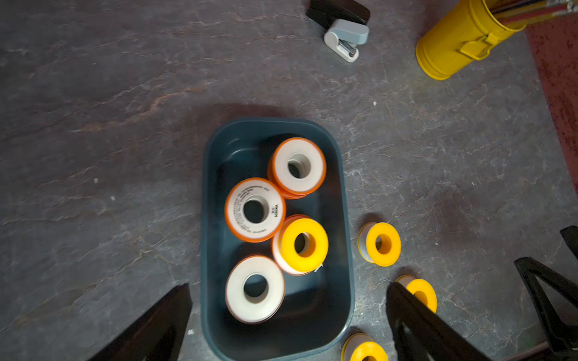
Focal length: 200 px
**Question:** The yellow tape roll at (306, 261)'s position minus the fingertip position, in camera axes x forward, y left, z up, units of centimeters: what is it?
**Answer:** (14.3, -2.2, -4.0)

